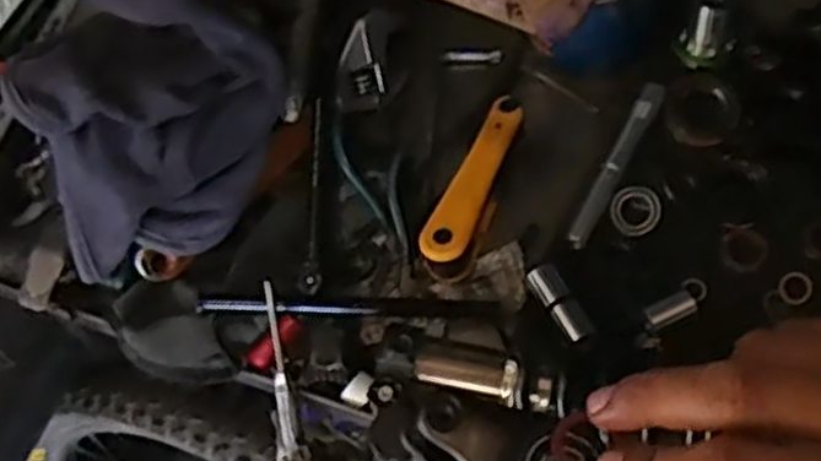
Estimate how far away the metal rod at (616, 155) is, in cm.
61.7
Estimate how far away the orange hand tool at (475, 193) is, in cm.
59.1
